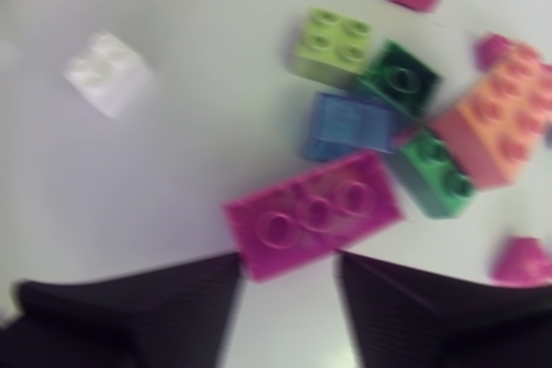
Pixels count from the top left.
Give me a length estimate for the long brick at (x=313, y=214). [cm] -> 6.0
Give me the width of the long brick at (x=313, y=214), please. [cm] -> 3.0
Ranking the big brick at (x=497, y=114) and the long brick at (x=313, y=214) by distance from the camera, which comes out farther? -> long brick
